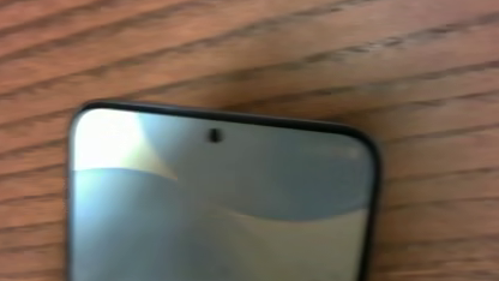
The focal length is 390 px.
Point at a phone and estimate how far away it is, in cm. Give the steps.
Pixel: (223, 199)
Opposite edges: (68, 258), (366, 264)
Apparent span = √((366 - 68)² + (264 - 258)²) = 298 px
Physical span ≈ 7.8 cm
Distance = focal length × physical span / apparent span = 390 × 7.8 / 298 = 10.2 cm
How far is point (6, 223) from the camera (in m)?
0.11
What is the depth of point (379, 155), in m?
0.09
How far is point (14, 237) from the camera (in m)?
0.11
